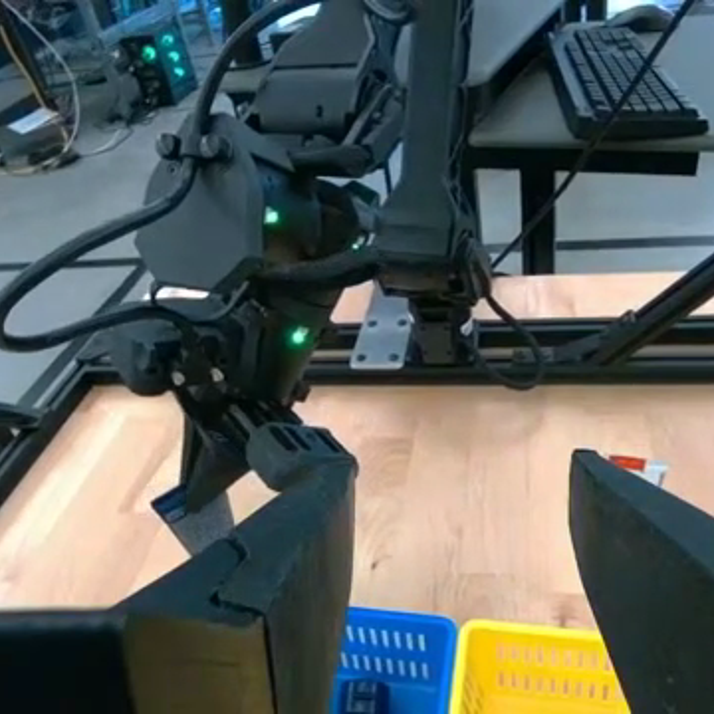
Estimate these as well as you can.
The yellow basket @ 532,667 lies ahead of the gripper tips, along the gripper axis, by 17.2 cm.
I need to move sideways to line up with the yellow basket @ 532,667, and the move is 6.2 cm to the right.
